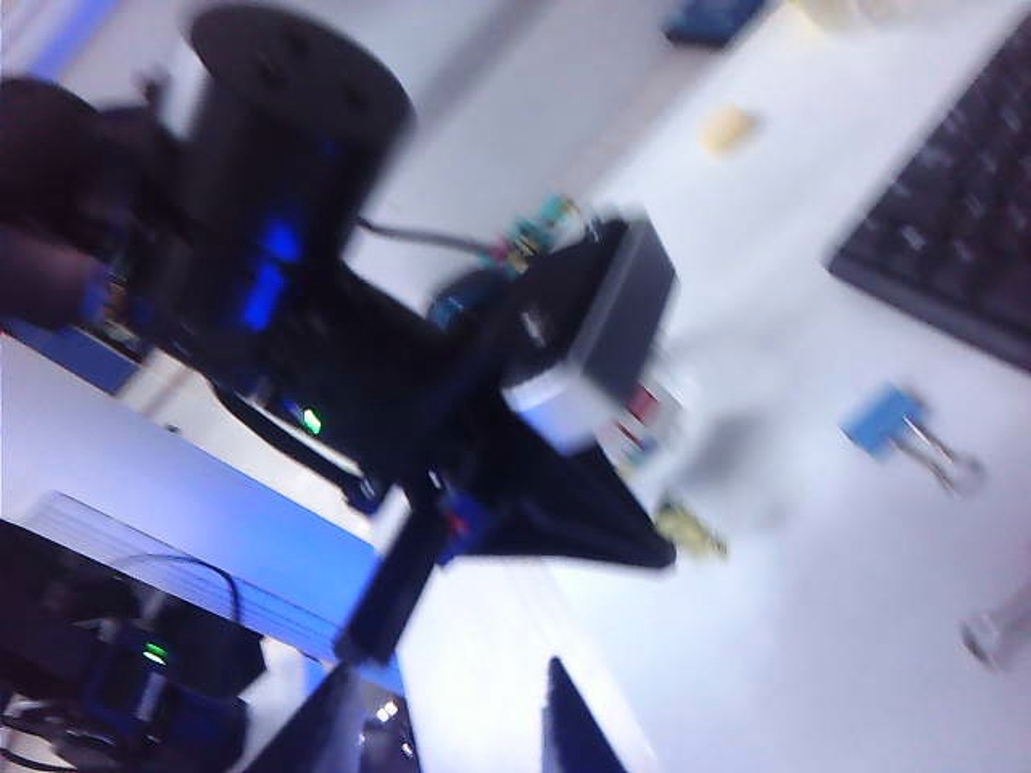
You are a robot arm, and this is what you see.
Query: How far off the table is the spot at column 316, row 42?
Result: 9 inches
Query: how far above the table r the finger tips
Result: 7 inches
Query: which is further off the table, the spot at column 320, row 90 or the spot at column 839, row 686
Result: the spot at column 320, row 90
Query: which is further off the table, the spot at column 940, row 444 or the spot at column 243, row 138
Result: the spot at column 243, row 138
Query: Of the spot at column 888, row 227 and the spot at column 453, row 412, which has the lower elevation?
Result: the spot at column 888, row 227
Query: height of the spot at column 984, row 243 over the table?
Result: 1 inch
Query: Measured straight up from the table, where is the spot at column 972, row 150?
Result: 1 inch
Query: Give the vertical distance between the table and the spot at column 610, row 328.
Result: 6 inches
